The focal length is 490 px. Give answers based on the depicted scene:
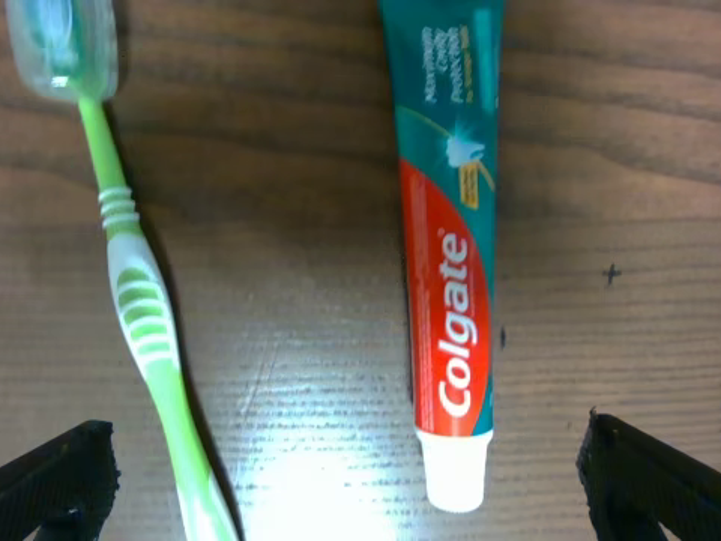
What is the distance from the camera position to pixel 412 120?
4.87 inches

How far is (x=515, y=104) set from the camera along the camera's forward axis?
0.459 ft

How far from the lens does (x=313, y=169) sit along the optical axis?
0.445 feet

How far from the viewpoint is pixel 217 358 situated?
0.139m

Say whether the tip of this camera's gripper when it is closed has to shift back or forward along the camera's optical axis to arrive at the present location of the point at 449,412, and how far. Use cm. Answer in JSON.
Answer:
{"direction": "forward", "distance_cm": 3.3}

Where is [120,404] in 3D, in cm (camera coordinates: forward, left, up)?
(13.7, 6.9, -3.9)

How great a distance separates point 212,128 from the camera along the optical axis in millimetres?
131

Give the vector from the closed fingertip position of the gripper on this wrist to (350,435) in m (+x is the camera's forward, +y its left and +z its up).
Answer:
(0.052, -0.002, -0.016)

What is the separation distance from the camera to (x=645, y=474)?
7.4 cm

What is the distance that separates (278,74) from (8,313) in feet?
0.327

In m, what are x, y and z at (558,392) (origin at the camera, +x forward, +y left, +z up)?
(0.154, -0.061, -0.038)

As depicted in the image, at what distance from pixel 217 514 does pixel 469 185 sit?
11.5 cm

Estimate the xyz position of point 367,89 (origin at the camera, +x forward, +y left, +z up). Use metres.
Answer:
(0.134, -0.002, 0.050)

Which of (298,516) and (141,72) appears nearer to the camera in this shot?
(141,72)

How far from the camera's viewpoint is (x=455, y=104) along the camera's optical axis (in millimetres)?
123

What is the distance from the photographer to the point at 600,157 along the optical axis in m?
0.145

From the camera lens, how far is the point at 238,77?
13.0 cm

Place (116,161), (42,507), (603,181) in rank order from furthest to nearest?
1. (603,181)
2. (116,161)
3. (42,507)

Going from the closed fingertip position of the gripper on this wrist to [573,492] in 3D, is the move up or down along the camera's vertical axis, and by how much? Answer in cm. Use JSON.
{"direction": "down", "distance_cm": 3.7}

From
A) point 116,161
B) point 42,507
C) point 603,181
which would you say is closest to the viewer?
point 42,507

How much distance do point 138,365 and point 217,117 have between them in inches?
2.88

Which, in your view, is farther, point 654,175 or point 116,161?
point 654,175

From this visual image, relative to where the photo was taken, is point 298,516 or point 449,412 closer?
point 449,412

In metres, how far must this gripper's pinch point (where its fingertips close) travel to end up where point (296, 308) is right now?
0.052

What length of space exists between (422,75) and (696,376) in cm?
12.8

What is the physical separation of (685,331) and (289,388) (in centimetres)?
12.4

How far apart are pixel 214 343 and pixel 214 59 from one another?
0.078 metres
